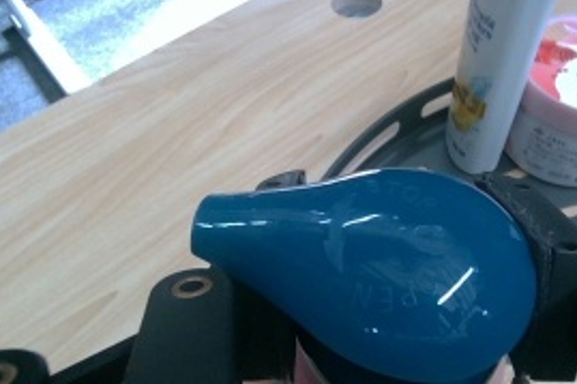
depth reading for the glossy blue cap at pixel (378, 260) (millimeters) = 73
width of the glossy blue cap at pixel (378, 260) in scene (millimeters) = 32
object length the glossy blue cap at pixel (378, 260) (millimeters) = 58
